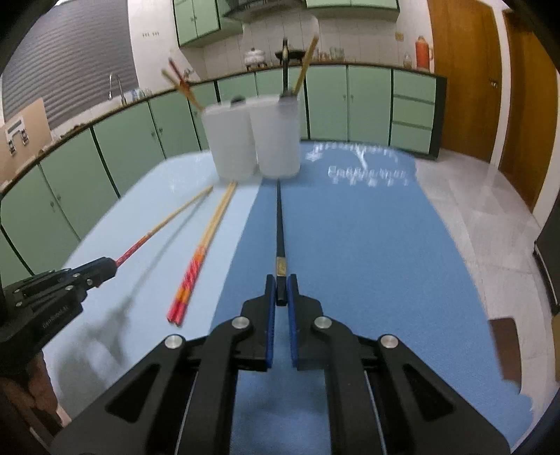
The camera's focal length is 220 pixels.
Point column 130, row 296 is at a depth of 7.1in.
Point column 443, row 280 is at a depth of 6.2in.
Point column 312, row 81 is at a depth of 58.4in.
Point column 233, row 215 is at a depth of 10.6in.
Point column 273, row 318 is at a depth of 3.5in.
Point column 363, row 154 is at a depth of 14.8in.
